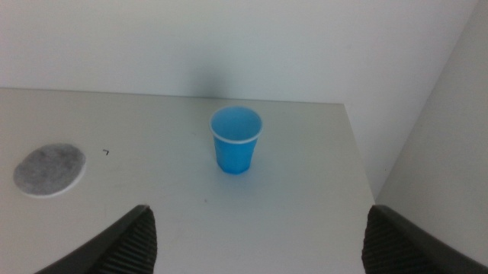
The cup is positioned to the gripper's left.
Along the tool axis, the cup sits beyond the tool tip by 14 inches.
